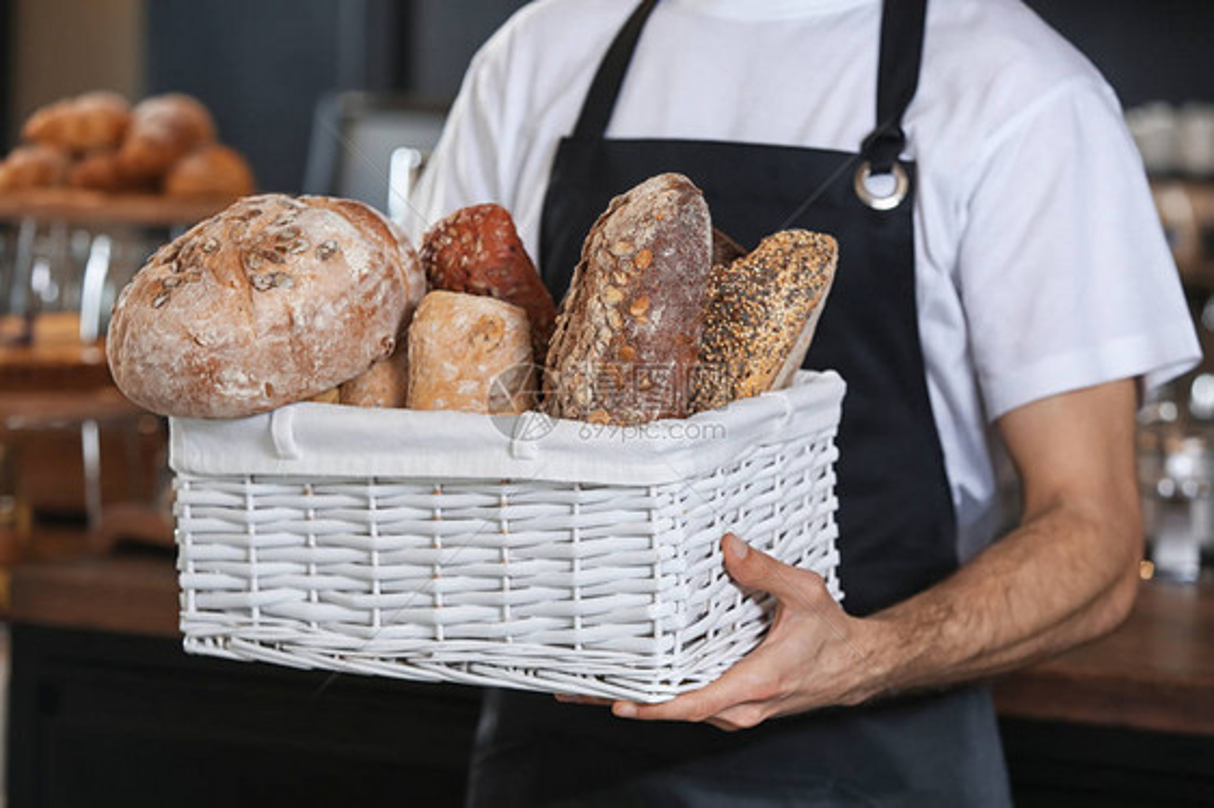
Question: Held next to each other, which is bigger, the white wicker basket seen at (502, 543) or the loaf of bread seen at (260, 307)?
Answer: white wicker basket

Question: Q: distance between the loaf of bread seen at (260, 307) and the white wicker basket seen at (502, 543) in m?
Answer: 0.21

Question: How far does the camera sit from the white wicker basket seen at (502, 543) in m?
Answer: 1.40

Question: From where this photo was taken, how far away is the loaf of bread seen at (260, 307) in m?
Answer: 1.41

